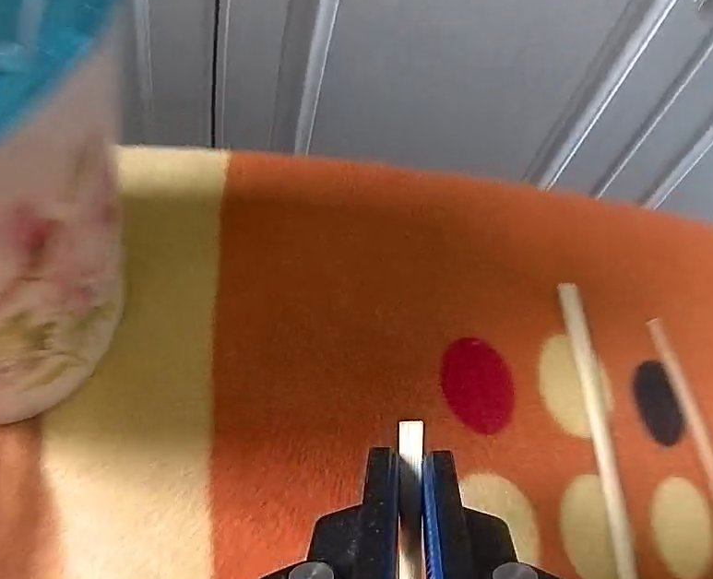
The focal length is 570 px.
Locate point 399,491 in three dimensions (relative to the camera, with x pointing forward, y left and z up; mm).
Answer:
(113, -9, -42)

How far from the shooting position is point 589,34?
1.480 ft

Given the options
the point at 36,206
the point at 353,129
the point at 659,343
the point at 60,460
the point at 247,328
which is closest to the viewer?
the point at 36,206

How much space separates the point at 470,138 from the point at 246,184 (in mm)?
409

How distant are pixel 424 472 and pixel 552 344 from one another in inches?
4.46

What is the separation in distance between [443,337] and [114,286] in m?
0.11

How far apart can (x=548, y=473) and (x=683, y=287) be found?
0.13 metres

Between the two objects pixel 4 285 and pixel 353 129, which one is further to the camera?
pixel 353 129

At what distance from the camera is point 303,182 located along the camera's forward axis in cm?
22.5

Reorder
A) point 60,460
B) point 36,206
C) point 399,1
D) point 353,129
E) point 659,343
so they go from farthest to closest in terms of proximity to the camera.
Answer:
point 353,129 → point 399,1 → point 659,343 → point 60,460 → point 36,206

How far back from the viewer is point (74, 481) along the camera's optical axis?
0.495 ft

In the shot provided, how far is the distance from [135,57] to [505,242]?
0.41 m

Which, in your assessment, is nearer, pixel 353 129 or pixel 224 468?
pixel 224 468

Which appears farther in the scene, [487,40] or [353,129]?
[353,129]

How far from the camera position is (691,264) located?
24.7 centimetres

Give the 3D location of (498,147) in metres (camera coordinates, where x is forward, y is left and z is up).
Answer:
(0.587, -0.150, 0.154)

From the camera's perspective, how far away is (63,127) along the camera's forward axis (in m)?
0.09

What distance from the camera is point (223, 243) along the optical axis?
204 mm

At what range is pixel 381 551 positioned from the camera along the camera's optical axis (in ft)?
0.27

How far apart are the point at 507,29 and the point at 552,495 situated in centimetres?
41.7

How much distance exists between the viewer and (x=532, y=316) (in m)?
0.21

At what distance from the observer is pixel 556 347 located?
0.677 ft

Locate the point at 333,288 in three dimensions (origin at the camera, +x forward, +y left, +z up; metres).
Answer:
(0.202, 0.008, 0.001)
